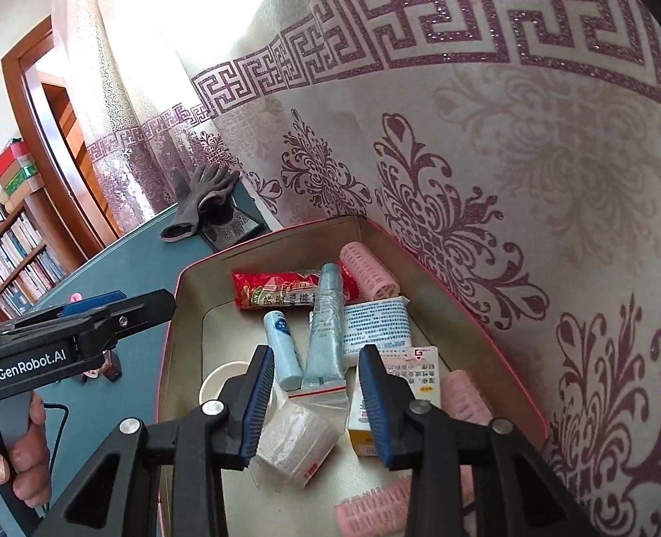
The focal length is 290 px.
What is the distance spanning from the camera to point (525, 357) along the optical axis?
4.73 inches

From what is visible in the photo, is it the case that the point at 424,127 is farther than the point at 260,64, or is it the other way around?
the point at 260,64

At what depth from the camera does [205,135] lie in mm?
601

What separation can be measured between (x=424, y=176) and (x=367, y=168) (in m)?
0.077

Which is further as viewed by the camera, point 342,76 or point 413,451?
point 342,76

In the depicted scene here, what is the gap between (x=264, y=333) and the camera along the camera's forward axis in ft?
0.787

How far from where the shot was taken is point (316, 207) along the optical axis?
337 millimetres

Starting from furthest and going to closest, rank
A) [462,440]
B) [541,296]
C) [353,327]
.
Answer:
[353,327]
[541,296]
[462,440]

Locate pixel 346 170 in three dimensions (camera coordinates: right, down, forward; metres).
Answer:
(0.014, -0.080, 0.224)

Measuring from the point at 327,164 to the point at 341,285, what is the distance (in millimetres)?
112

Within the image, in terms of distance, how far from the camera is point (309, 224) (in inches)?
10.38

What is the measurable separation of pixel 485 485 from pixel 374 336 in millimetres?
140

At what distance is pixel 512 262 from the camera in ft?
0.338

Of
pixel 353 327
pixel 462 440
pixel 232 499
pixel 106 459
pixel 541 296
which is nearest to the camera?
pixel 106 459

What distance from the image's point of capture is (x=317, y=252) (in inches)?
10.96

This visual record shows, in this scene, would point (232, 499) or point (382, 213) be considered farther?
point (382, 213)

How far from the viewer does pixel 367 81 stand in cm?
10.7

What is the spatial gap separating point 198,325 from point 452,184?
0.236 meters

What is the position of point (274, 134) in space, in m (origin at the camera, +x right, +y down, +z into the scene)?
(-0.057, -0.141, 0.272)

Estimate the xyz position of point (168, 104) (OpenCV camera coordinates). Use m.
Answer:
(-0.377, -0.397, 0.520)

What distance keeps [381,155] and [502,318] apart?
10.5 centimetres

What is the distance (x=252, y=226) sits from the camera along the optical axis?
391 millimetres

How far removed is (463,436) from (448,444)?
0.037 feet
